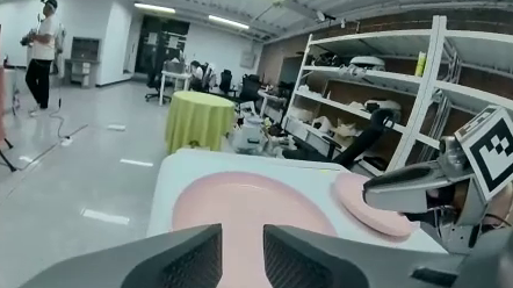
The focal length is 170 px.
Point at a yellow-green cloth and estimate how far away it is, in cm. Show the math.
Pixel: (201, 120)
Edges: (166, 122), (233, 122)
Size in the image = 233 - 166 = 67 px
Actual size ≈ 62.6 cm
Distance = focal length · actual size / size in the image = 170 · 62.6 / 67 = 158.8 cm
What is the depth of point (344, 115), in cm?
251.9
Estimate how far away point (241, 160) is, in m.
0.466
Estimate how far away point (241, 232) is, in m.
0.246
